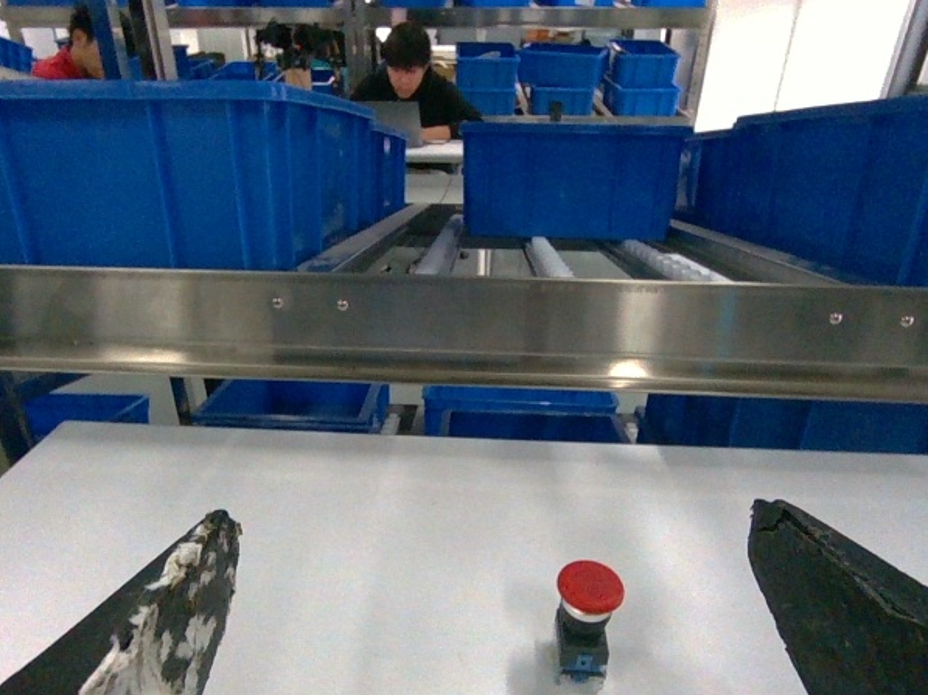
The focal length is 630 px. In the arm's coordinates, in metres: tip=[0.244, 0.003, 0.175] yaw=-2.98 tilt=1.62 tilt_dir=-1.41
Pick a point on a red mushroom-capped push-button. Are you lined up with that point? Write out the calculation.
Red mushroom-capped push-button: at (586, 619)
Where the gripper would land, going straight down: below the image
Gap right in the image ≈ 0.074 m
Gap up in the image ≈ 0.172 m
Image right, in the arm's axes = (cos(yaw), sin(yaw)) = (cos(-2.98), sin(-2.98)) = (-0.987, -0.161)
Image up, in the arm's axes = (-sin(yaw), cos(yaw)) = (0.161, -0.987)
Move = gap right × image right + gap up × image up = 0.074 × (-0.987, -0.161) + 0.172 × (0.161, -0.987) = (-0.045, -0.182) m
New position = tip + move = (0.244, 0.003) + (-0.045, -0.182) = (0.199, -0.179) m
Distance to move = √((-0.045)² + (-0.182)²) = 0.187 m
Lined up (within 0.02 m)? 0.187 ≥ 0.02, so no
